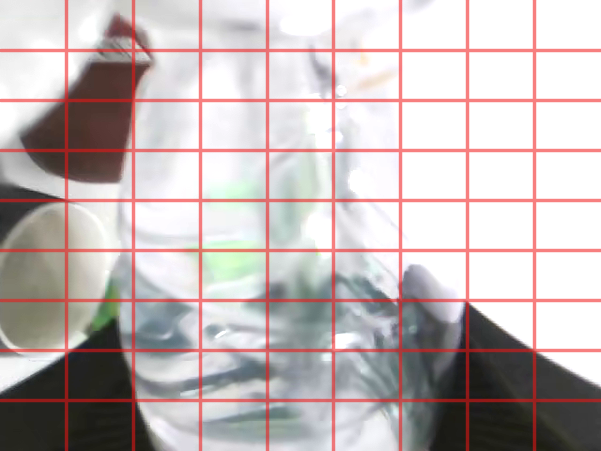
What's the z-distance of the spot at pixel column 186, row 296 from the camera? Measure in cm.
About 11.3 cm.
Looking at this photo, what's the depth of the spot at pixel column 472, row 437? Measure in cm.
About 7.9 cm.
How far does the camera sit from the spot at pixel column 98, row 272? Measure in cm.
About 23.9 cm.
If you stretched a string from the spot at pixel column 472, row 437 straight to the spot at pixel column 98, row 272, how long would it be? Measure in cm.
About 20.9 cm.
